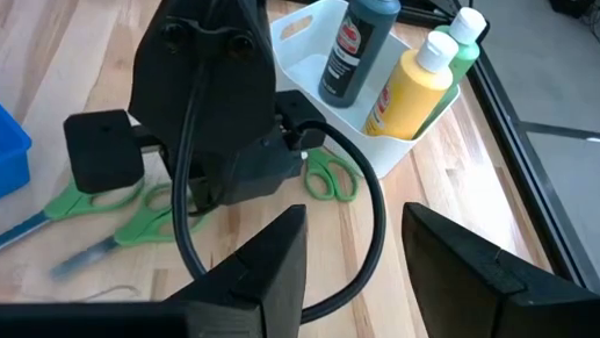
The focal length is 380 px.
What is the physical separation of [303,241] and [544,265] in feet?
1.37

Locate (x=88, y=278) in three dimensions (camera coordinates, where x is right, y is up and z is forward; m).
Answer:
(-0.160, -0.083, 0.299)

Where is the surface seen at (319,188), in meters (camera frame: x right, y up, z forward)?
(0.021, -0.020, 0.392)

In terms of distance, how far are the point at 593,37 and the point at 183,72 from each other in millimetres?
3768

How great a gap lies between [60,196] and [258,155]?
19.3cm

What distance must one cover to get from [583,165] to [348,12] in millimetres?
2155

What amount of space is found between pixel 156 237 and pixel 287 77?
195 mm

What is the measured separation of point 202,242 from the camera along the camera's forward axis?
334mm

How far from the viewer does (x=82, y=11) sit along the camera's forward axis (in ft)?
1.50

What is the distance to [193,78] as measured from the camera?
15.8cm

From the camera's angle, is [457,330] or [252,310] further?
[457,330]

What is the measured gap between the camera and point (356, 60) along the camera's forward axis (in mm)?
396

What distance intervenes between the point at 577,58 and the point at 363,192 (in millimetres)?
3038

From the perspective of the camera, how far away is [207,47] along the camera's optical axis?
15.0cm

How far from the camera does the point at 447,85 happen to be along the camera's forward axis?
309 millimetres

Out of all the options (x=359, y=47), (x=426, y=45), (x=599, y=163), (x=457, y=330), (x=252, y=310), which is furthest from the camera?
(x=599, y=163)

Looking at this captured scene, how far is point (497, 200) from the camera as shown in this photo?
44.0 cm

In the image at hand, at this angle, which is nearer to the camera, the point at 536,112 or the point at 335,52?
the point at 335,52

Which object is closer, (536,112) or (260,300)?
(260,300)

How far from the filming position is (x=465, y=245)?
7.7cm

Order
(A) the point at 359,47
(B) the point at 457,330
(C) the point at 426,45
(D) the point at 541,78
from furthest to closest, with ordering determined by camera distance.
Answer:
1. (D) the point at 541,78
2. (A) the point at 359,47
3. (C) the point at 426,45
4. (B) the point at 457,330

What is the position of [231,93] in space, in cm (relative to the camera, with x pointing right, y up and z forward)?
(-2.9, 3.3, 16.5)

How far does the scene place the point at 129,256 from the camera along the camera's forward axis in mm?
314
